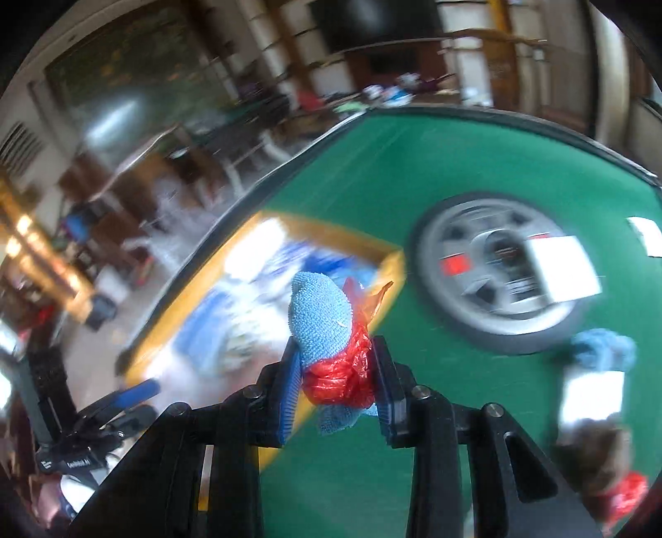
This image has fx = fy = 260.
[request] Depth estimate for the spot at (205, 342), please. Give it in meters.
[reply] 0.239
[request] From this vantage point, how far off is the spot at (233, 96) in meters?
[reply] 2.462
[request] From the camera's point of view, is the panel seen at (497, 273) or the spot at (350, 63) farther away?
[reply] spot at (350, 63)
[request] Need depth of the desk seen at (372, 455) from the camera. Give it in meters.
[reply] 0.158
[request] Does the spot at (412, 240) appear deeper in the image than the spot at (427, 291)?
[reply] Yep.
[request] I need to know which is nearer the camera, the spot at (283, 276) or the spot at (175, 213).
[reply] spot at (283, 276)
